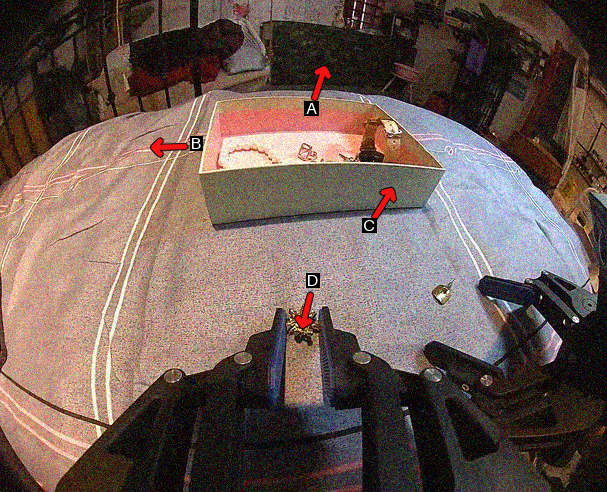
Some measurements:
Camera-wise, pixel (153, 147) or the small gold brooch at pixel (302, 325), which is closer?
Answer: small gold brooch at pixel (302, 325)
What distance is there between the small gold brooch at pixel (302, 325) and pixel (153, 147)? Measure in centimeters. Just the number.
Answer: 31.2
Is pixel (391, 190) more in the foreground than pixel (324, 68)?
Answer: Yes
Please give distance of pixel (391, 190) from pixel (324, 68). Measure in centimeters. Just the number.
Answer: 252.9
